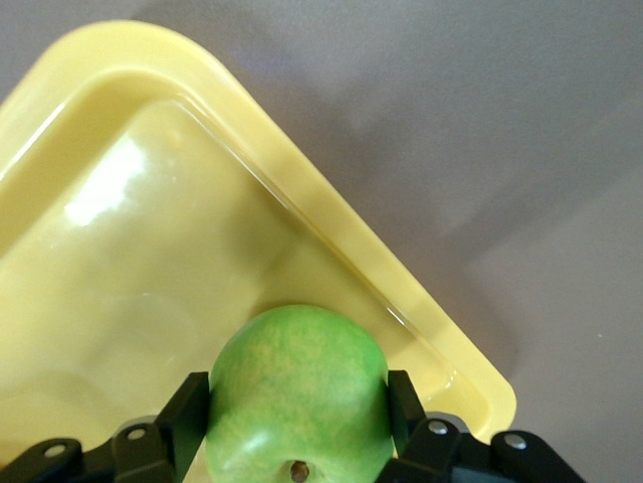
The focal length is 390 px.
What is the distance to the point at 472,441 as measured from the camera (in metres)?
0.110

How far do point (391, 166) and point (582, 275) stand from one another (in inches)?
4.84

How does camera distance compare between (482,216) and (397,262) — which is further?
(482,216)

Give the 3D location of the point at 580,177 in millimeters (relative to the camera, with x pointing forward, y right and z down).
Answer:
(176, 117, -30)

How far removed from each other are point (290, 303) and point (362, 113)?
0.094 m

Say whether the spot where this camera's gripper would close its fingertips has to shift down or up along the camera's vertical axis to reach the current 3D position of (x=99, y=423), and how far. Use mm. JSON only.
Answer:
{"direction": "down", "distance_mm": 43}

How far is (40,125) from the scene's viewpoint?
118 millimetres

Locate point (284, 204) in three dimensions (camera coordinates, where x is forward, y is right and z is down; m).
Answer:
(0.166, -0.017, -0.016)

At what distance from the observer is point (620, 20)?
0.482 feet

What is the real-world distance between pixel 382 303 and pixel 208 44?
134 millimetres

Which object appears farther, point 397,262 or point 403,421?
point 397,262

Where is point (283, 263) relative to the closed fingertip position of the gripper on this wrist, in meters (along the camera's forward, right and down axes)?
(0.015, -0.008, -0.051)

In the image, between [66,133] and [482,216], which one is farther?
[482,216]

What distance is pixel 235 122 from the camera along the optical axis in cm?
12.3

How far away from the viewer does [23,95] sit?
0.358 ft

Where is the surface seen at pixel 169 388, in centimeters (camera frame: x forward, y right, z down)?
(21.2, -8.5, 8.0)

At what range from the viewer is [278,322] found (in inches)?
6.31

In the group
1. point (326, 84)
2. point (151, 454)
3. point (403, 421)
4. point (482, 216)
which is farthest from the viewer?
point (482, 216)

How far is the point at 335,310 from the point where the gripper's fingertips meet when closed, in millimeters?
43

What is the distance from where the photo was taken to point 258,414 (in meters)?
0.134

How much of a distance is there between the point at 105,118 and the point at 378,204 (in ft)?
0.362

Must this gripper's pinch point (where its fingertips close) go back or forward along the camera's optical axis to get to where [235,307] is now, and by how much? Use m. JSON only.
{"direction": "forward", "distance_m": 0.026}

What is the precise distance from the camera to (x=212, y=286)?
18.3 centimetres

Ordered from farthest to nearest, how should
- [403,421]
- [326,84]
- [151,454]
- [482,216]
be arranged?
[482,216], [326,84], [403,421], [151,454]

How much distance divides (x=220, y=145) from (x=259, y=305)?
7.9cm

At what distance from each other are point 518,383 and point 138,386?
8.78 inches

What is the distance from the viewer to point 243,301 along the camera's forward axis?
188 millimetres
